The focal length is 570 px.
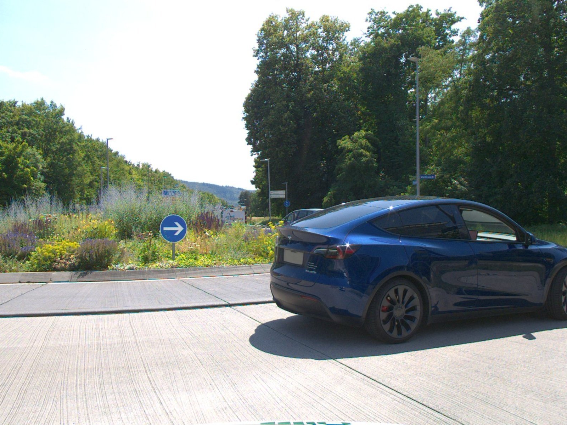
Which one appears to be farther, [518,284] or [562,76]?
[562,76]

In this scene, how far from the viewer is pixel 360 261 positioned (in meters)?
6.20

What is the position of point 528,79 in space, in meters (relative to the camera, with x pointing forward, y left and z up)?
(34.97, -14.87, 7.72)

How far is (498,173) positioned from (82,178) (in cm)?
5644

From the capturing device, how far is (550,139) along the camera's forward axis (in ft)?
108

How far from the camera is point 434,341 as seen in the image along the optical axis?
257 inches

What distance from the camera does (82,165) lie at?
77.1 m

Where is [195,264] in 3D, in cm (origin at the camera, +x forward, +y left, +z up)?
(1192, 184, -102)

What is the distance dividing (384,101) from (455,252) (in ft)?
184

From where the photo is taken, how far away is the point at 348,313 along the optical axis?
20.3 feet

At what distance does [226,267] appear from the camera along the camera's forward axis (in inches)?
491

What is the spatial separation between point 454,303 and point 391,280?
32.5 inches

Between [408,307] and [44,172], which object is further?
[44,172]

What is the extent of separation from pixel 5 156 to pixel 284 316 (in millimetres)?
60756

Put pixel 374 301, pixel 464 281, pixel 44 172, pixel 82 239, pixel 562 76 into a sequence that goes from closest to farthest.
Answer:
pixel 374 301 → pixel 464 281 → pixel 82 239 → pixel 562 76 → pixel 44 172

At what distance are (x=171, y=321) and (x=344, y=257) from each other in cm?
279

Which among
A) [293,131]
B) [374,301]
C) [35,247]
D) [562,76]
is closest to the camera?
[374,301]

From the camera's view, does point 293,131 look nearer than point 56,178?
Yes

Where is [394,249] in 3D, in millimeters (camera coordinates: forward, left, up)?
(6504, -1257, -404)

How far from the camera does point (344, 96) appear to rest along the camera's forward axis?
5824cm

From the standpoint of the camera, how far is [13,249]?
37.9 ft

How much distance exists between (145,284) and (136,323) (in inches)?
121

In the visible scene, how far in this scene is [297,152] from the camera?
201 ft
